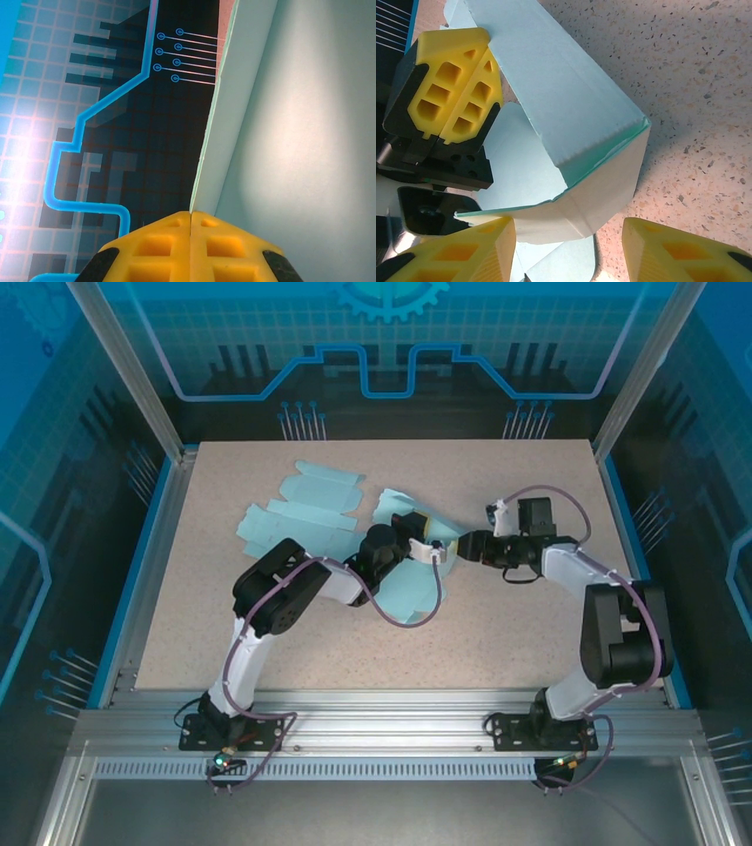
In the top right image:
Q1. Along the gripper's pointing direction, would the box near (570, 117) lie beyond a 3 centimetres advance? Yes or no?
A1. No

